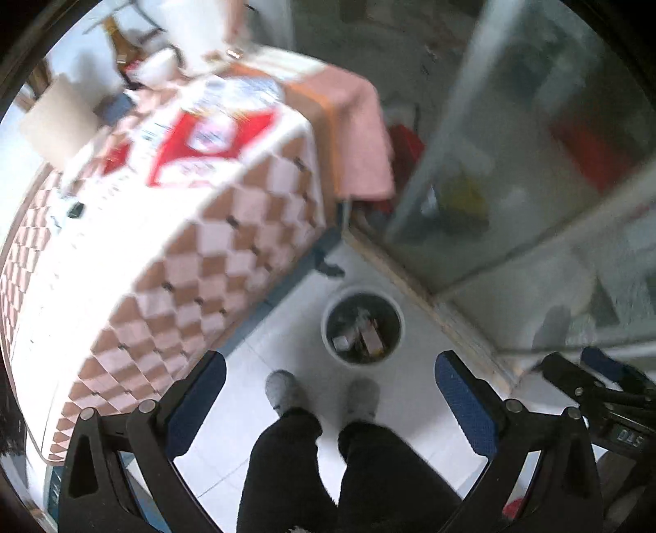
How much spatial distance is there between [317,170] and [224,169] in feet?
0.516

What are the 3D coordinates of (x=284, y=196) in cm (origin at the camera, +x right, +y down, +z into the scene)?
(-6.4, -11.5, 34.2)

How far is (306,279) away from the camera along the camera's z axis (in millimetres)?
1023

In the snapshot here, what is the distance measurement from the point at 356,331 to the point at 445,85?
71.4 centimetres

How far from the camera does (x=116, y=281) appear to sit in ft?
0.689

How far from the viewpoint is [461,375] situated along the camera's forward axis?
83mm

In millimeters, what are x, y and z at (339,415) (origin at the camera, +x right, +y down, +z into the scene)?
(38, 539, 883)

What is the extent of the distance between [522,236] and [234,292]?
1.933 feet

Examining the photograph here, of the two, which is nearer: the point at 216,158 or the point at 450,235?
the point at 216,158

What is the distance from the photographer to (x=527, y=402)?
2.497 ft

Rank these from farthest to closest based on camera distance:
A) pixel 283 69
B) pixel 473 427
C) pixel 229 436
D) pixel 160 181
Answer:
1. pixel 229 436
2. pixel 283 69
3. pixel 160 181
4. pixel 473 427

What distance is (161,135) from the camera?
0.849ft

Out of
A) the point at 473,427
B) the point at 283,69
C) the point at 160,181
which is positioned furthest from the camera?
the point at 283,69

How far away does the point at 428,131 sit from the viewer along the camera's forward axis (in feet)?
1.392

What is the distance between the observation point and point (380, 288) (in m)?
1.035

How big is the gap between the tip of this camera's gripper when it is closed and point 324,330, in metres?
0.608

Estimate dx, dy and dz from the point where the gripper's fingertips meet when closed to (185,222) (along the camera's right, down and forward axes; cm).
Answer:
(-15.5, -9.4, 10.5)

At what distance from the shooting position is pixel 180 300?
0.309m

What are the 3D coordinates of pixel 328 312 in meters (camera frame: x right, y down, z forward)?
(-0.003, 0.104, 0.743)

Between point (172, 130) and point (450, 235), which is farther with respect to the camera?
point (450, 235)

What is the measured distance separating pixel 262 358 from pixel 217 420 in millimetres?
348

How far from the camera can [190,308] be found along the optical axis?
0.339 metres

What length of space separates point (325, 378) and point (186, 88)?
98.5cm

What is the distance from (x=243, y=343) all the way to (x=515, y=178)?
1.014 metres

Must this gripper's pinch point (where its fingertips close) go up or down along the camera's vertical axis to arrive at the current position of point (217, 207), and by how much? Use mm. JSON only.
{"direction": "up", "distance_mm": 114}

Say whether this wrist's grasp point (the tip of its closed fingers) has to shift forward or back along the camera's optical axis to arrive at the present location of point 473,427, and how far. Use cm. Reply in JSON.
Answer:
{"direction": "back", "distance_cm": 6.4}
